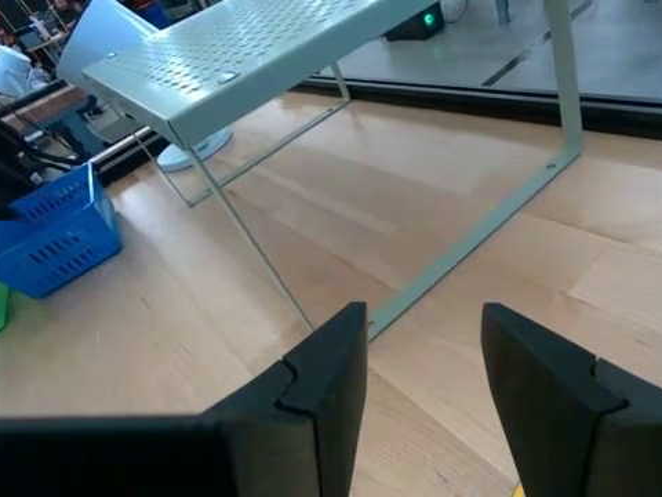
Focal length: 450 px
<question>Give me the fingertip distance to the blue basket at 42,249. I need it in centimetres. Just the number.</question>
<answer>44.1</answer>
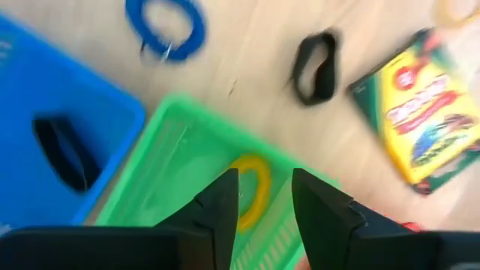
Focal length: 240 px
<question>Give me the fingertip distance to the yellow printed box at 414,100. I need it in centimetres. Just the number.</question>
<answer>16.4</answer>
